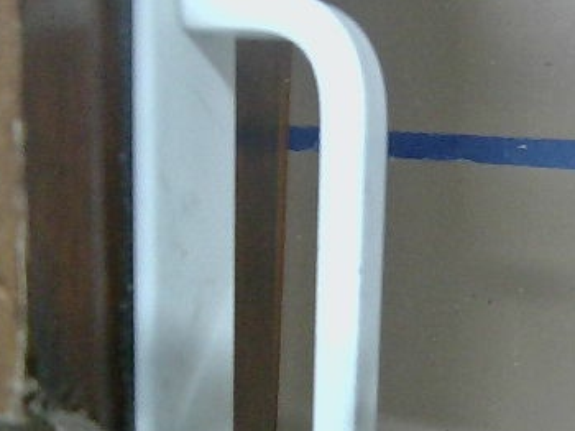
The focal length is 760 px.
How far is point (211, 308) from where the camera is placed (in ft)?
0.495

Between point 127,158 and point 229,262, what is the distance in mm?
32

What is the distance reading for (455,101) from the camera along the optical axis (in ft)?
0.870

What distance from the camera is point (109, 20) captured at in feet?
0.431

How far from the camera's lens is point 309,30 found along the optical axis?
13.5 centimetres

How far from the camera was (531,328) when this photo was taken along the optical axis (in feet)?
0.852

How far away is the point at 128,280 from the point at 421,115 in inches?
6.35

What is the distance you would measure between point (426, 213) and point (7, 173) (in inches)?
7.10

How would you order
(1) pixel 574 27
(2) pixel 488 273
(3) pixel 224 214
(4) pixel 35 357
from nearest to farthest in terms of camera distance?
(4) pixel 35 357, (3) pixel 224 214, (1) pixel 574 27, (2) pixel 488 273

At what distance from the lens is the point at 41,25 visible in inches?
4.73

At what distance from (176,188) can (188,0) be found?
34 mm

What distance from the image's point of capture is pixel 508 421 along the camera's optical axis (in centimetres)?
26.7

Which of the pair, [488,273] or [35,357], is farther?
[488,273]

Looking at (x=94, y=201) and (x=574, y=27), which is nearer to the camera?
(x=94, y=201)

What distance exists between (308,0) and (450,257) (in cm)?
15.6

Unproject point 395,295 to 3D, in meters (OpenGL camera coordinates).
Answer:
(0.040, -0.030, -0.283)

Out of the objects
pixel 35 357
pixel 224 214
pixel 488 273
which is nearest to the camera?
pixel 35 357

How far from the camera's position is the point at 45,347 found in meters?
0.123

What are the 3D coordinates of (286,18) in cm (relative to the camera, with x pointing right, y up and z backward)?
(0.0, 3.5, -13.6)

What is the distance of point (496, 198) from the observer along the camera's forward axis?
261 mm

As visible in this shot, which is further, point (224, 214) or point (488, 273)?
point (488, 273)

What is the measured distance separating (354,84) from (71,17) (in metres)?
0.047

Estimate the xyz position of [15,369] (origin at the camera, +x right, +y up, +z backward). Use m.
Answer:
(-0.041, -0.023, -0.120)
